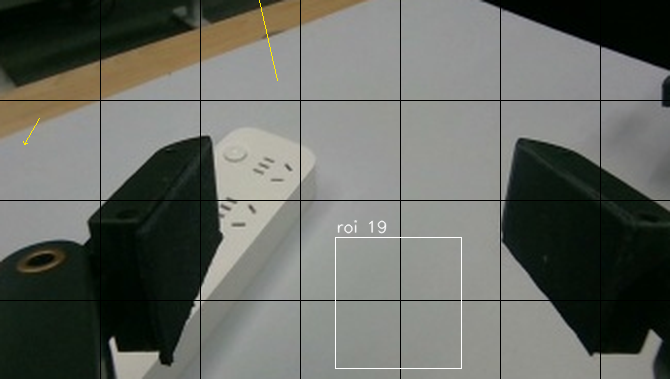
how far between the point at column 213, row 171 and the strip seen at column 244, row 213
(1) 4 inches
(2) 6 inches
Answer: 2
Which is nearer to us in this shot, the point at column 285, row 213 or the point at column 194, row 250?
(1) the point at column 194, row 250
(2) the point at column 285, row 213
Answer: 1
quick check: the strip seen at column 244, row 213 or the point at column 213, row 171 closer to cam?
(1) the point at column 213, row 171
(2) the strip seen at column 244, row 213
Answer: 1
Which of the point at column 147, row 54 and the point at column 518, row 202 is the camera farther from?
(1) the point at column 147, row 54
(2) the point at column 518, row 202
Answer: 1
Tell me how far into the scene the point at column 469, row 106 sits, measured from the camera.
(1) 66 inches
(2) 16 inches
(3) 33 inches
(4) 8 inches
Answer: 2
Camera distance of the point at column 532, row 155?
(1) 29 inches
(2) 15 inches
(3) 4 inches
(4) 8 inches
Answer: 3
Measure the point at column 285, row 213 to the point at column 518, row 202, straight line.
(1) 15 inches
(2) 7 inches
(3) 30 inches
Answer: 2
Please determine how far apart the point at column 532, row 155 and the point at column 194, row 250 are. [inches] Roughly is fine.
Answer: 3 inches
